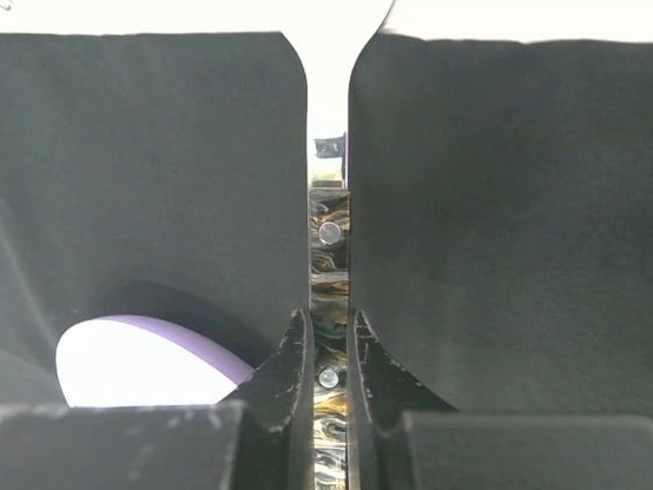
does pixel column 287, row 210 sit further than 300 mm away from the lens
No.
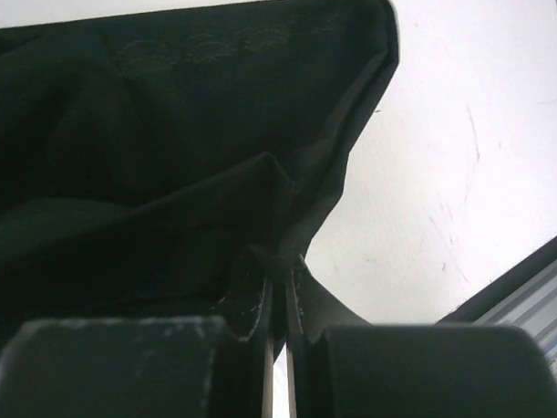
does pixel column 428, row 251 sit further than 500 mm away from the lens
No.
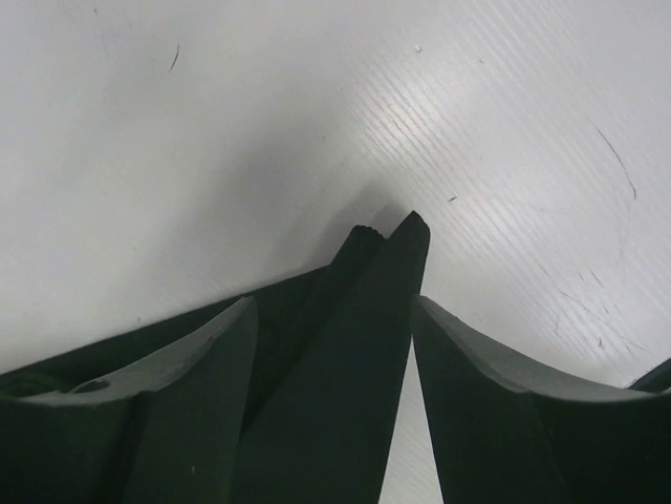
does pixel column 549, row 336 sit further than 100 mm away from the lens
Yes.
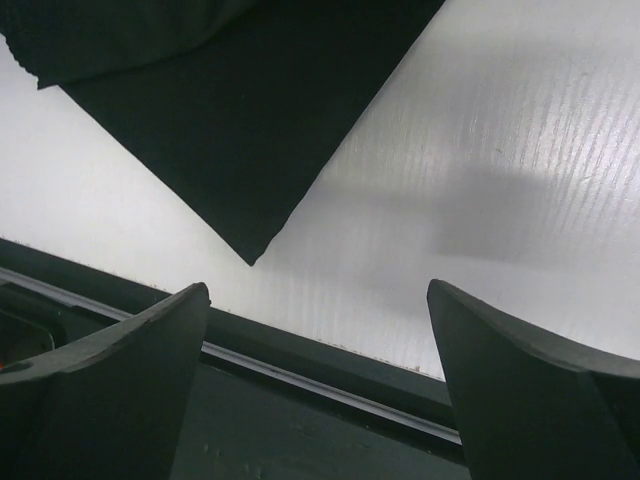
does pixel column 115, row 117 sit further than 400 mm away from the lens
No.
